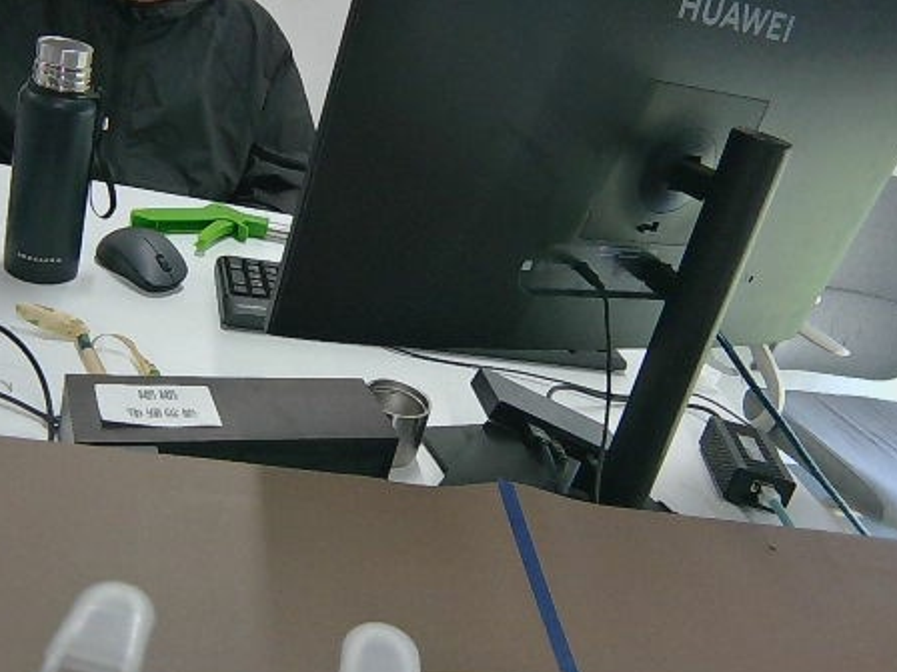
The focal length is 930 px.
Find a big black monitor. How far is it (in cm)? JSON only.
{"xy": [555, 41], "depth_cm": 56.9}
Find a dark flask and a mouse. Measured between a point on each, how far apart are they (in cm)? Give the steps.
Dark flask: pixel (57, 101), depth ~ 82.2 cm
Mouse: pixel (137, 255), depth ~ 93.5 cm
Difference in the image plane ~ 14.0 cm
Depth difference = 93.5 - 82.2 = 11.3 cm
Straight-line distance = sqrt(difference in the image plane**2 + depth difference**2) = sqrt(14.0**2 + 11.3**2) = 18.0 cm
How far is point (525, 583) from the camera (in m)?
0.499
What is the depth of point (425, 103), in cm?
56.1
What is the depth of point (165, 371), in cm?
80.0
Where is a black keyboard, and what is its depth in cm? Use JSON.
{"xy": [245, 281], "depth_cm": 95.5}
